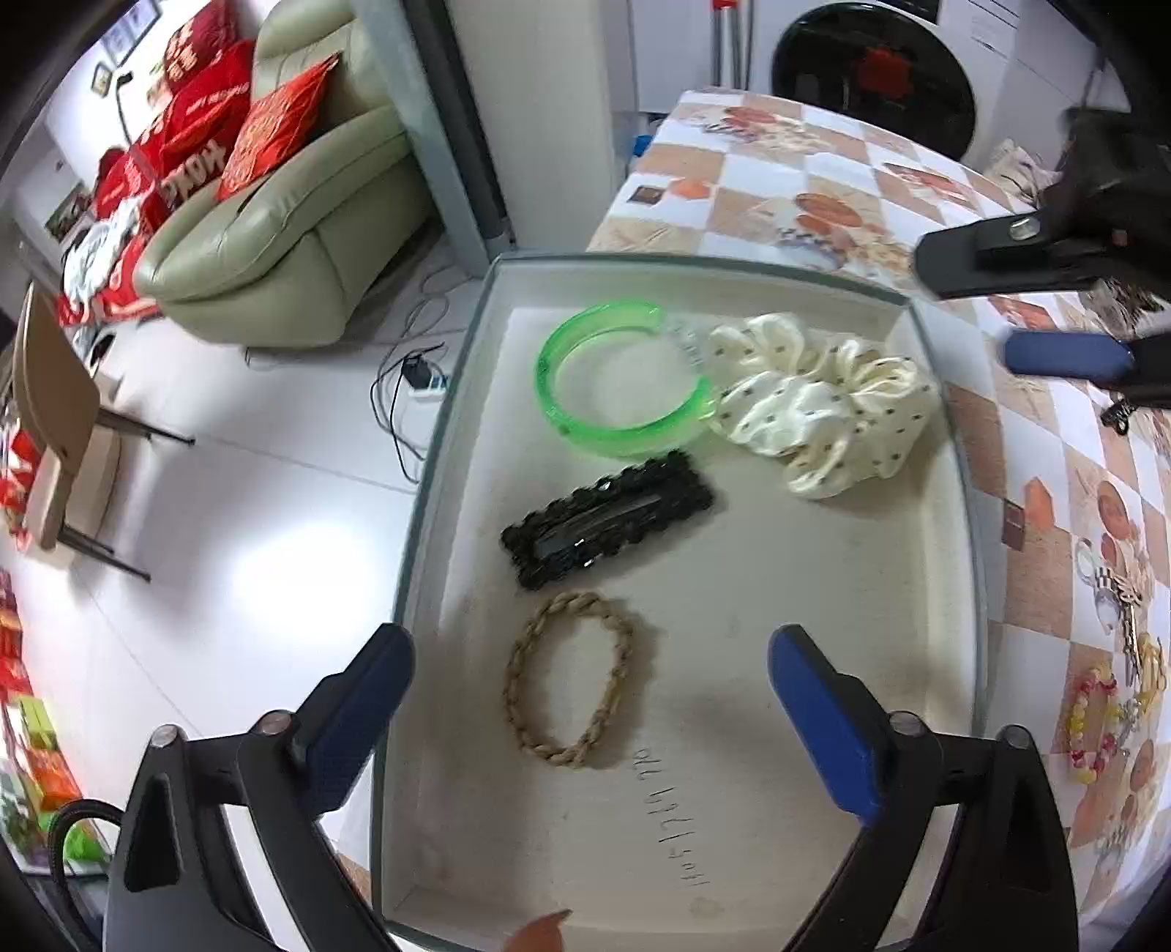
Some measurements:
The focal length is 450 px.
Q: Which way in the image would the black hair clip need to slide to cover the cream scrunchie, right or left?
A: Right.
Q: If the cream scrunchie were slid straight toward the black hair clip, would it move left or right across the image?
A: Left.
